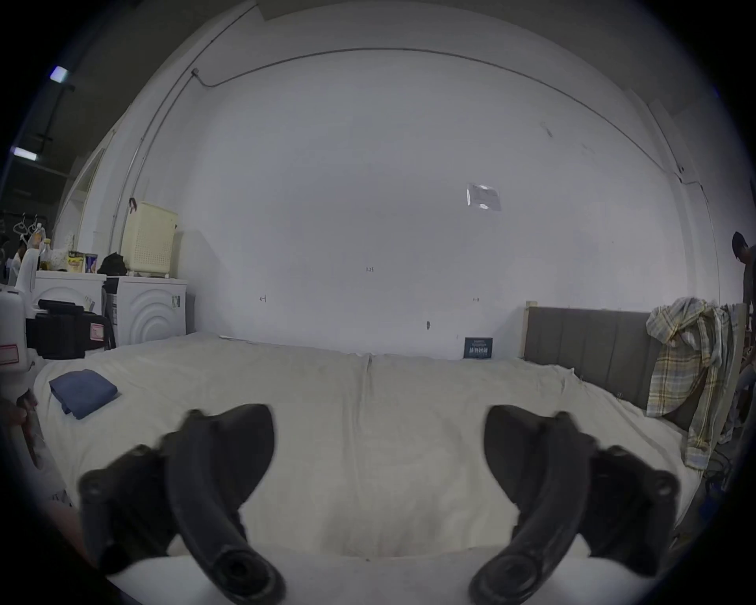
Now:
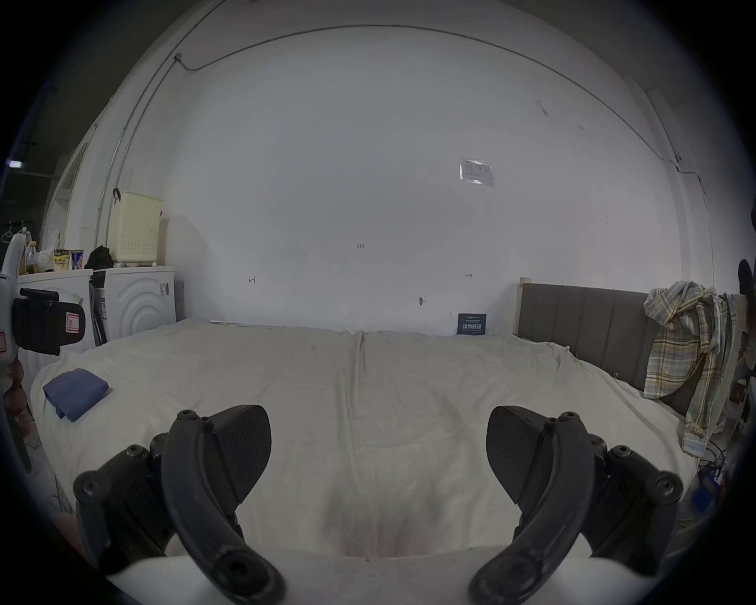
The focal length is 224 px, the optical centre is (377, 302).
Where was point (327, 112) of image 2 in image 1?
[339, 136]
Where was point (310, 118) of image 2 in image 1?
[322, 142]
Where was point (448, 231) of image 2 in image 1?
[455, 256]
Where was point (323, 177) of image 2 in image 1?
[335, 200]
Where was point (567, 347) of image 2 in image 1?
[572, 370]
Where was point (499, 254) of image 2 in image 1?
[505, 278]
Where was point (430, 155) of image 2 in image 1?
[438, 180]
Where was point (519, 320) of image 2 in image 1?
[525, 344]
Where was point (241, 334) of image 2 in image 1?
[250, 351]
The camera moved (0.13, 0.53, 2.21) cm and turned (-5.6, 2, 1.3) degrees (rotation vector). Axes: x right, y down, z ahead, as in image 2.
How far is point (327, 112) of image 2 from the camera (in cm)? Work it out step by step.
Same point in image 1: (339, 136)
Lens distortion: too large to triangulate
Estimated depth ≈ 107.3 cm
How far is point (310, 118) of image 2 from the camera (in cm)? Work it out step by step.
Same point in image 1: (322, 142)
Lens distortion: too large to triangulate
Estimated depth ≈ 107.7 cm
